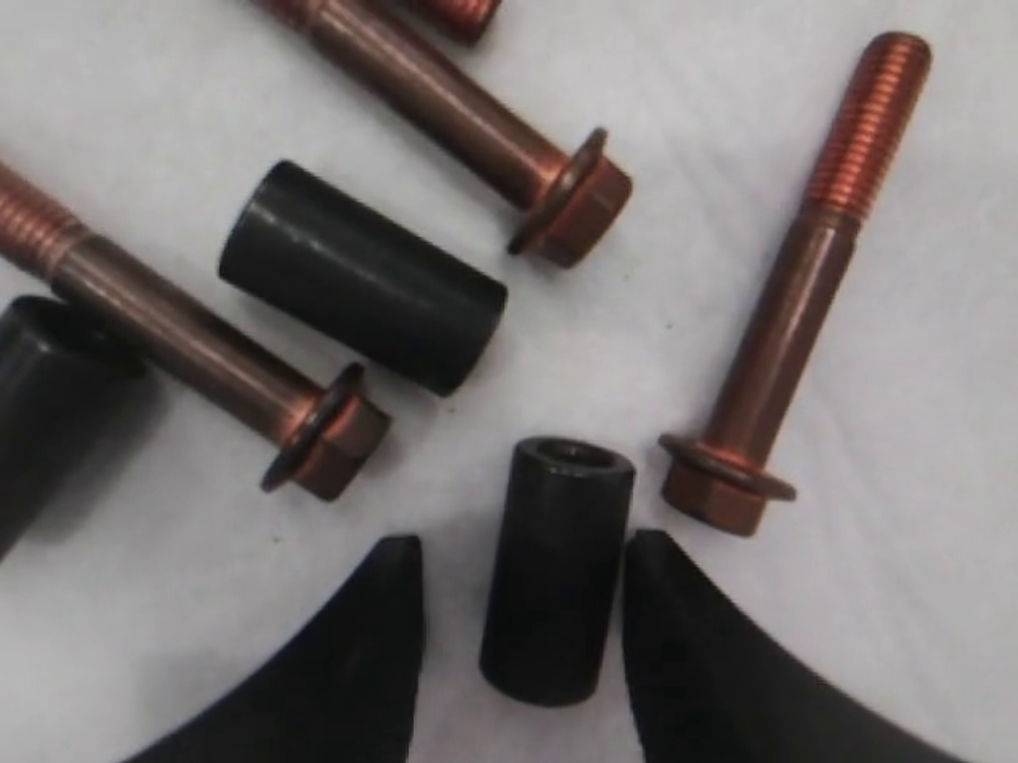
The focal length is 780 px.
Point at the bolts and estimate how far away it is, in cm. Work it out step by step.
Pixel: (780, 318)
Endpoints: (710, 525), (851, 76)
Size in the image = sqrt((851 - 710)^2 + (525 - 76)^2) = 471 px
Physical size: about 6.7 cm
Distance = focal length * physical size / size in the image = 780 * 6.7 / 471 = 11.1 cm
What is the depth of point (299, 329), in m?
0.110
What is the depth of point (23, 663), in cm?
11.3
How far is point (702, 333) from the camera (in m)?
0.118
